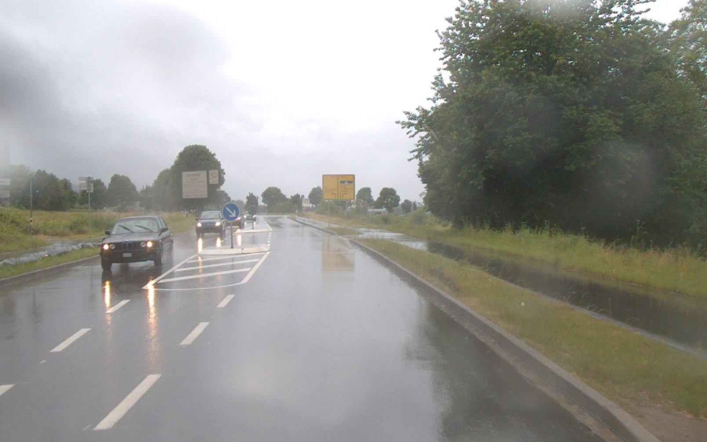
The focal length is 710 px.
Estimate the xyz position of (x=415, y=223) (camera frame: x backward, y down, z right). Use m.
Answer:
(-44.71, 0.12, 3.90)

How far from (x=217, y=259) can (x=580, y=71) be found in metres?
19.2

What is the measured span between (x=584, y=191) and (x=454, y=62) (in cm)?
898

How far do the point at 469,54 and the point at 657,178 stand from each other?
10763 mm

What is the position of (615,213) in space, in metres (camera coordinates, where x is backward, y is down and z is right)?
(-34.60, -0.32, 12.76)

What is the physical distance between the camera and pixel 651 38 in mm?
34056

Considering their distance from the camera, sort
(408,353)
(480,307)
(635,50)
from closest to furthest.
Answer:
1. (408,353)
2. (480,307)
3. (635,50)

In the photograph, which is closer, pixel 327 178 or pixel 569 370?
pixel 569 370

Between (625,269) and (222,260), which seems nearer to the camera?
(625,269)

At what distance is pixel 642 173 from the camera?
33.0 meters

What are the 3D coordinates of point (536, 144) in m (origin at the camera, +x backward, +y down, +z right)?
(-31.52, -3.27, 8.15)

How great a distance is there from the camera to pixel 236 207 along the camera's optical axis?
81.2 ft

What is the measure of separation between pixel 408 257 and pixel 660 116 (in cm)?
1821

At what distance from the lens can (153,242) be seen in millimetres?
20296

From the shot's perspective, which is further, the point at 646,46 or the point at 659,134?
the point at 646,46

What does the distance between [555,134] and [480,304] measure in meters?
24.6

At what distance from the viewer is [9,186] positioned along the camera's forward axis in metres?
36.0

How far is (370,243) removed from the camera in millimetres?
27047

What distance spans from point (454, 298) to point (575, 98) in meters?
23.4

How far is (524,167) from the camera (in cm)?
3859

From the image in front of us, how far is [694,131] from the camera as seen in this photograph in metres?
33.4

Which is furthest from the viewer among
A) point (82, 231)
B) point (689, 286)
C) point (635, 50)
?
point (82, 231)

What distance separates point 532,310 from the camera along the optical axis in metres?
9.88
